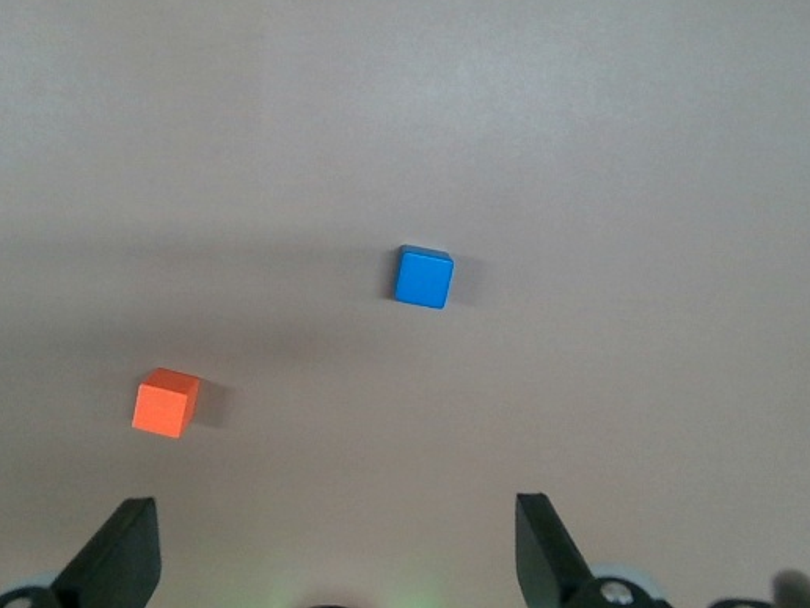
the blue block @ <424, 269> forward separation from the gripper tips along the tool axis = 429 mm.
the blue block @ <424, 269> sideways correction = Right 60 mm.
